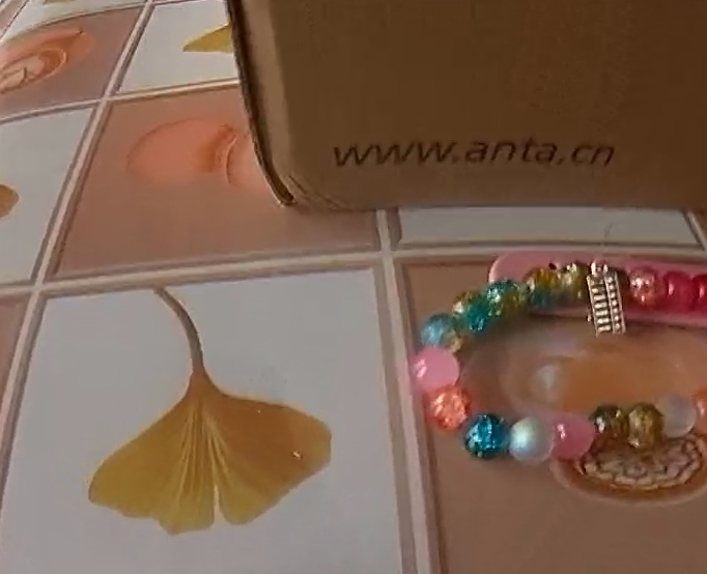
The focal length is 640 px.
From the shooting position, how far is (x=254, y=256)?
0.168 m

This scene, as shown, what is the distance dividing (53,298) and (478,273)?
113 millimetres

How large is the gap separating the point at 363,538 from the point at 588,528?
0.047 m

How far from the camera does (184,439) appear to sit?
0.132 m

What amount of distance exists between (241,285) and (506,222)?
74 millimetres

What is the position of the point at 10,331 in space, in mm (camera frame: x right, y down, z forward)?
(-91, 8, 154)

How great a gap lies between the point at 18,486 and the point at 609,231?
0.168m

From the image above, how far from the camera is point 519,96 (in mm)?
149

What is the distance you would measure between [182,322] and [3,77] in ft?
0.631

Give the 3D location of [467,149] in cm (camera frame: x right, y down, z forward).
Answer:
(2.9, -3.6, 16.2)

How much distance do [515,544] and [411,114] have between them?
0.331ft

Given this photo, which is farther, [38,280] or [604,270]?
[38,280]

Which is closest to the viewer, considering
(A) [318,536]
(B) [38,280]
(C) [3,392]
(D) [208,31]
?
(A) [318,536]

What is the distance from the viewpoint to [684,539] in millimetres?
115

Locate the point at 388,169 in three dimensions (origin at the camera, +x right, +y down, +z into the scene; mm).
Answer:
(9, -31, 166)

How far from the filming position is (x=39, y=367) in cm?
14.6

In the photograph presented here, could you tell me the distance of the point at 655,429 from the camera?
125 millimetres

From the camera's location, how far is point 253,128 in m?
0.154

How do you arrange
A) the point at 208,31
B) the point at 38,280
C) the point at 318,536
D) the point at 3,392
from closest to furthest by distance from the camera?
the point at 318,536, the point at 3,392, the point at 38,280, the point at 208,31

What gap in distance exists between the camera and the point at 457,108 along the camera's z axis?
0.152 m

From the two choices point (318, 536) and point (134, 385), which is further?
point (134, 385)

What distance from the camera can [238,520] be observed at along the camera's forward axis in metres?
0.120

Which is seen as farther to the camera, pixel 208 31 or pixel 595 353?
pixel 208 31
